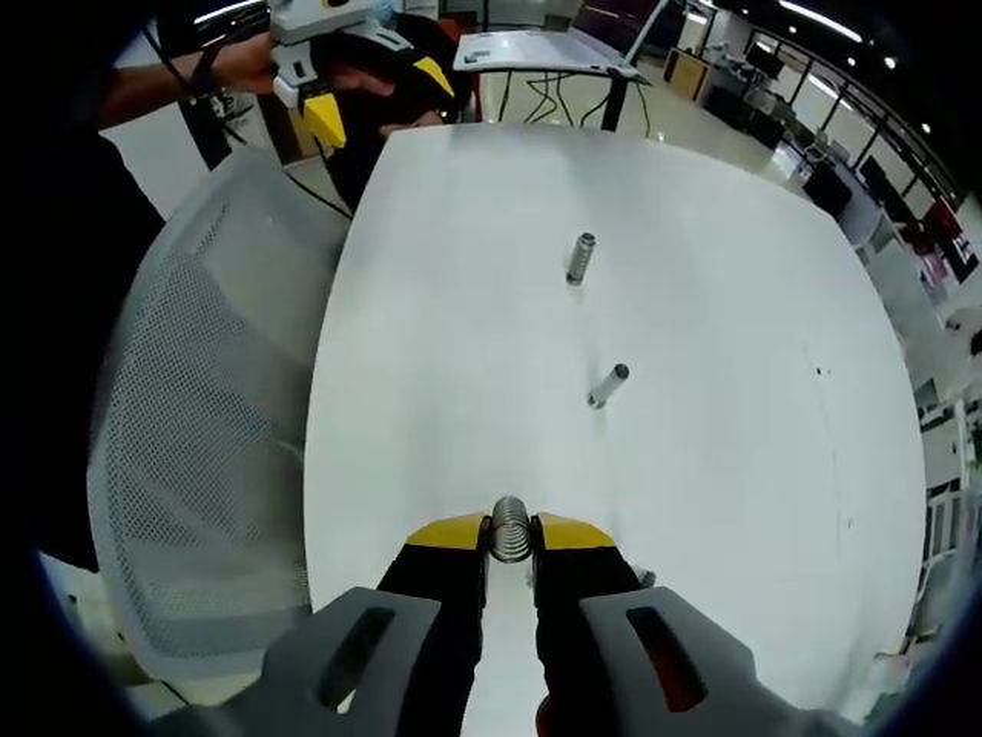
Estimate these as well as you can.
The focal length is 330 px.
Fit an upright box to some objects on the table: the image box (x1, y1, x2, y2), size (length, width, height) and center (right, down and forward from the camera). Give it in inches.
- metal bolt: [588, 364, 629, 410]; [0.5, 0.5, 2.3]; [3.1, 0.6, 8.7] in

